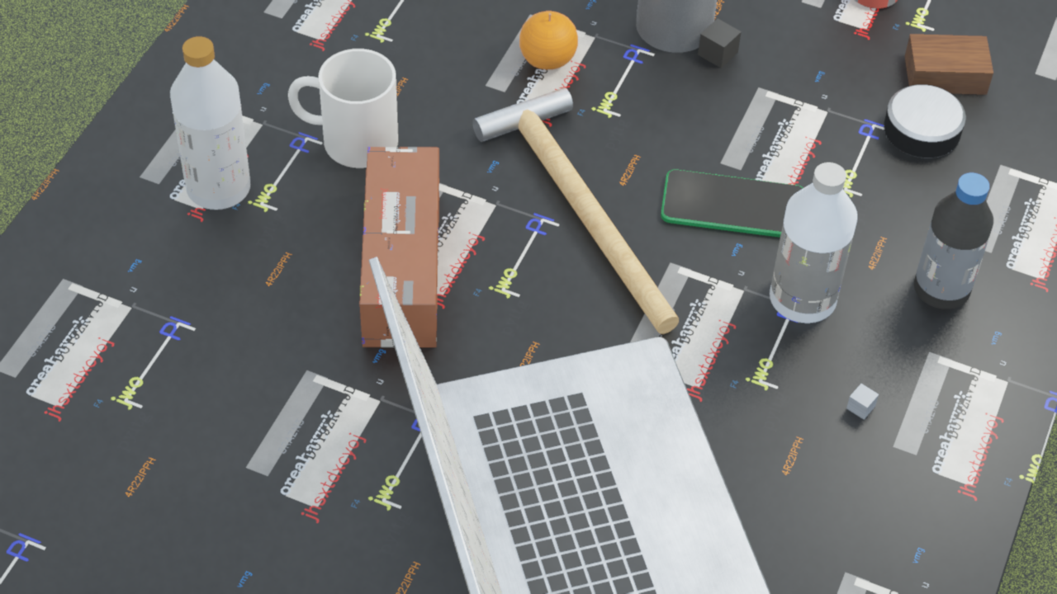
<question>How far is the hammer located at (578,195) away from the laptop located at (577,473)? [m] Digits only.</question>
<answer>0.34</answer>
<question>Along the viewing direction, how far away is the hammer located at (578,195)? [m] Digits only.</question>
<answer>2.07</answer>
<question>I want to know how far the laptop located at (577,473) is from the camera. [m] Digits only.</question>
<answer>1.86</answer>
<question>How far away does the mug located at (353,118) sit from the point where this was shot? [m] Digits only.</question>
<answer>2.05</answer>
<question>At what distance from the camera does the box located at (401,241) appear? [m] Digits only.</question>
<answer>1.96</answer>
<question>Where along the depth axis is the surface at (831,202), counting from the camera? [m] Digits only.</question>
<answer>1.88</answer>
<question>Distance, the mug located at (353,118) to the box located at (401,241)? [m] Digits only.</question>
<answer>0.17</answer>
